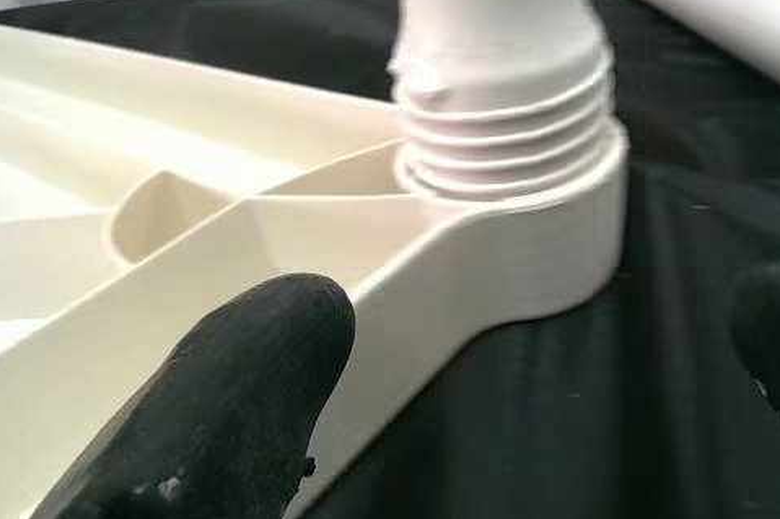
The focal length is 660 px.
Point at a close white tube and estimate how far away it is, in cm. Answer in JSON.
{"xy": [500, 65], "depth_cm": 13.5}
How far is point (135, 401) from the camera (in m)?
0.07
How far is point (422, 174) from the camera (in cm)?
15.5
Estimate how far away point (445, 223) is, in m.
0.15
